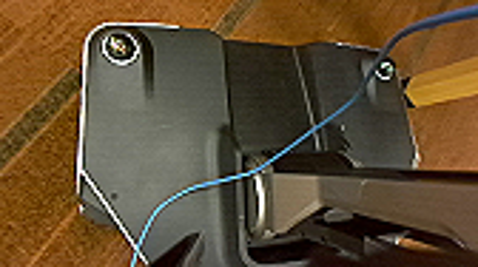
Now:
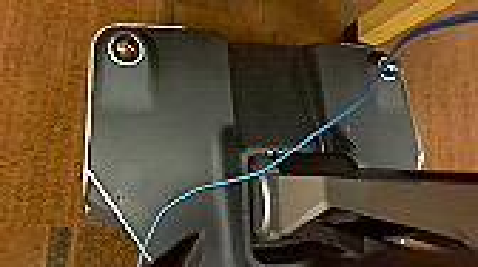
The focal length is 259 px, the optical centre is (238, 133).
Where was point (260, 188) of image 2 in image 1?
[254, 188]
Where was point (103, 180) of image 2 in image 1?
[98, 180]
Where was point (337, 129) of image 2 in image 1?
[331, 127]
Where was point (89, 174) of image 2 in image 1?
[83, 174]
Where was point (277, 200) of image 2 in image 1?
[271, 199]
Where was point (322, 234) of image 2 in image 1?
[317, 233]
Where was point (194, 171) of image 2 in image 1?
[189, 171]
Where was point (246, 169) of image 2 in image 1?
[240, 168]
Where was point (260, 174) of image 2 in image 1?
[253, 174]
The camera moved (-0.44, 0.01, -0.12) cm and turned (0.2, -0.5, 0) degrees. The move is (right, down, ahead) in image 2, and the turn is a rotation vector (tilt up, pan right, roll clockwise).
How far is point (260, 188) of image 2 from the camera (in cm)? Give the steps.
In image 1: (254, 188)
Lens distortion: small
Corrected for the turn = (254, 188) rotated by (-0.2, 0.5, 0) degrees = (256, 189)
Disparity in x = 256 − 260 = -4 px, too small to triangulate
Depth by eye ≈ 34.6 cm
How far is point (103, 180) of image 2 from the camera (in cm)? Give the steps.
In image 1: (98, 180)
Lens distortion: small
Corrected for the turn = (98, 180) rotated by (-0.2, 0.5, 0) degrees = (101, 181)
Disparity in x = 101 − 103 = -2 px, too small to triangulate
Depth by eye ≈ 36.8 cm
